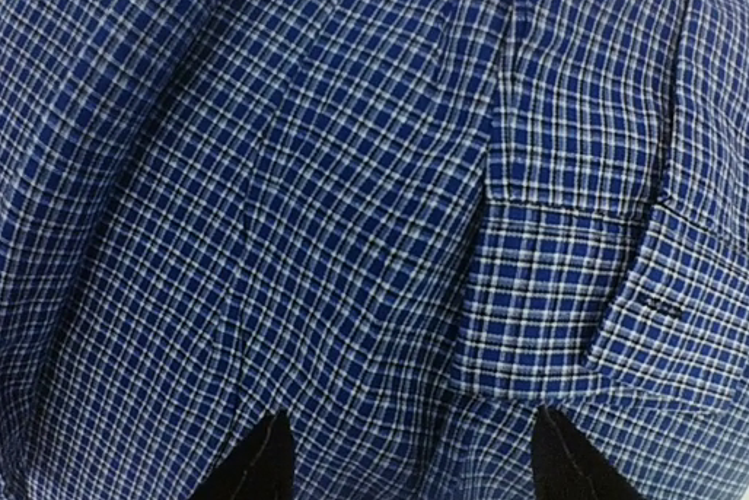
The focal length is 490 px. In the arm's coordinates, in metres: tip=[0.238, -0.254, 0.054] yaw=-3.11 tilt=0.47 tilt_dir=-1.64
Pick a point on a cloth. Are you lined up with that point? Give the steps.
Cloth: pixel (407, 136)
Where the gripper would land: (407, 385)
Error right in the image ≈ 0.001 m
Error up in the image ≈ 0.067 m
Image right, in the arm's axes = (cos(yaw), sin(yaw)) = (cos(-3.11), sin(-3.11)) = (-1.000, -0.032)
Image up, in the arm's axes = (-sin(yaw), cos(yaw)) = (0.032, -1.000)
Move = error right * image right + error up * image up = 0.001 * (-1.000, -0.032) + 0.067 * (0.032, -1.000) = (0.001, -0.067) m
Target = tip + move = (0.238, -0.254) + (0.001, -0.067) = (0.239, -0.321) m
Length of the move = sqrt(0.001^2 + (-0.067)^2) = 0.067 m
Lined up (within 0.02 m)? 0.067 >= 0.02, so no
